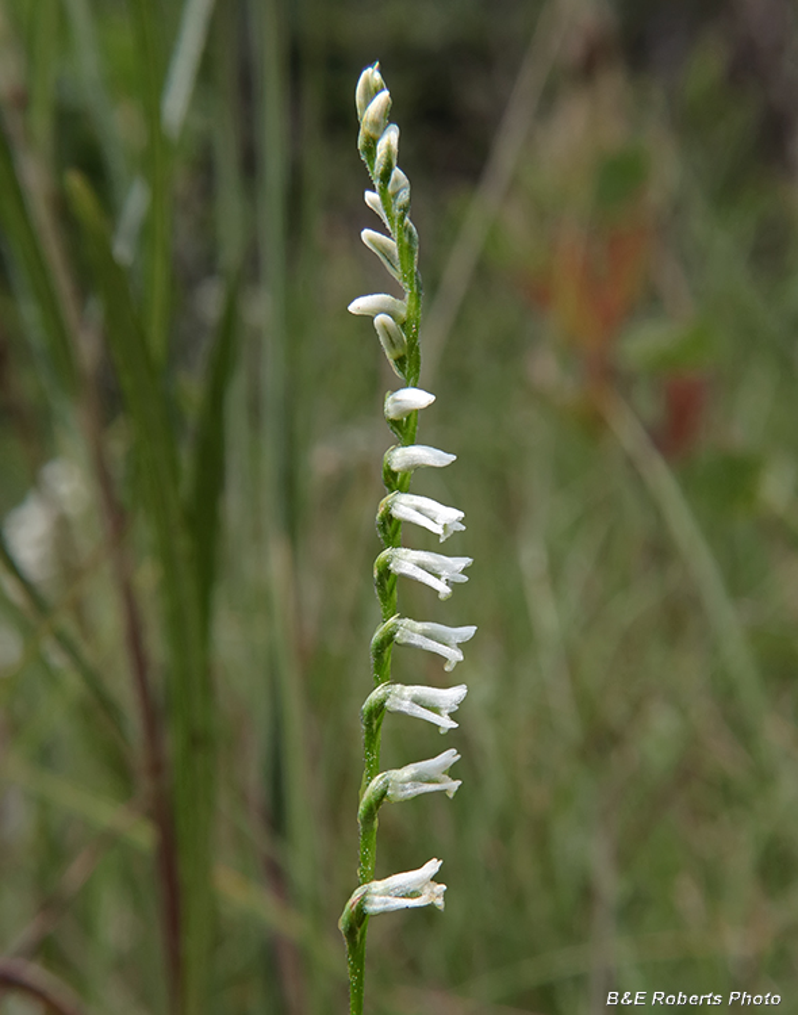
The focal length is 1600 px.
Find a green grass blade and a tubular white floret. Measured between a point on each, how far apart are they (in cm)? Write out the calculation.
Green grass blade: at (211, 452), depth ≈ 15.7 cm
Tubular white floret: at (422, 701), depth ≈ 9.9 cm
Difference across the image ≈ 2.6 cm
Depth difference = 15.7 − 9.9 = 5.8 cm
Distance = √(difference across the image² + depth difference²) = √(2.6² + 5.8²) = 6.4 cm
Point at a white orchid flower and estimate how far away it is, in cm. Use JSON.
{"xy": [426, 567], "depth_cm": 10.0}
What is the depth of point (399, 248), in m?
0.10
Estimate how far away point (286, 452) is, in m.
0.20
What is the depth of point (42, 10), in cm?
16.9
